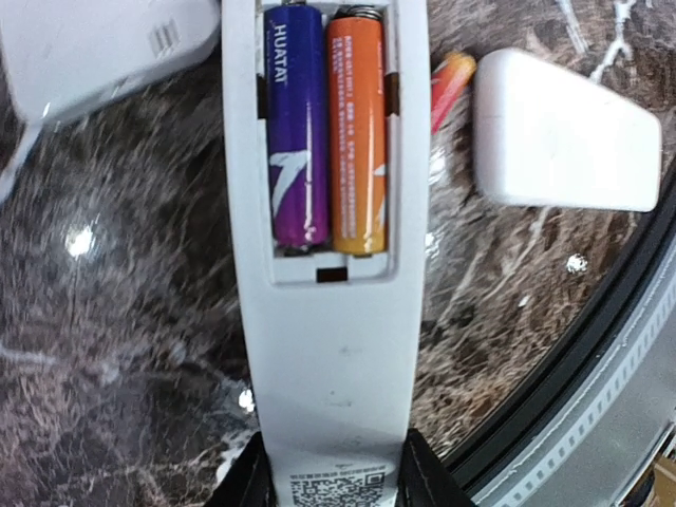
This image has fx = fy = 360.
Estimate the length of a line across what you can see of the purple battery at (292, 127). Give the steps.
Actual span ≈ 1.1 cm
Edges: (267, 128), (327, 126)
Span in the image = √((327 - 267)² + (128 - 126)²) = 60 px
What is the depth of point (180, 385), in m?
0.10
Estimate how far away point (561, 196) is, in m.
0.11
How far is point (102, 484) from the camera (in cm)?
10.3
